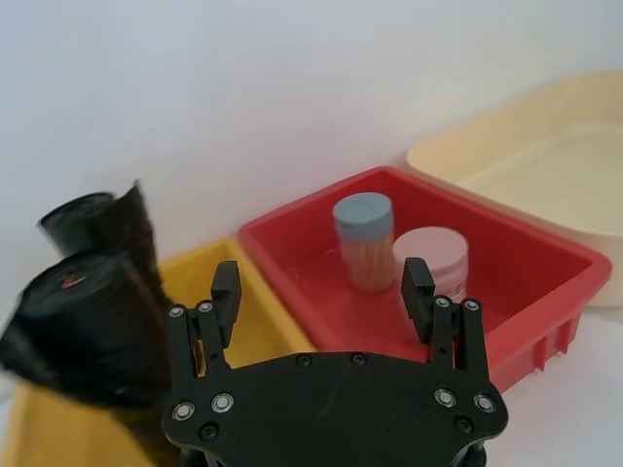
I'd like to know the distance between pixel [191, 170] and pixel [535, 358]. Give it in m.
The distance is about 0.31 m.
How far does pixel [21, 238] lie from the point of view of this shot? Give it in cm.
29 cm.
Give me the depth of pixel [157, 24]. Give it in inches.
About 12 in from the camera.
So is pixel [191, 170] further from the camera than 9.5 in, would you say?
yes
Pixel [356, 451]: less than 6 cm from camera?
no
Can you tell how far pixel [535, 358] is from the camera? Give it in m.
It's 0.26 m away.
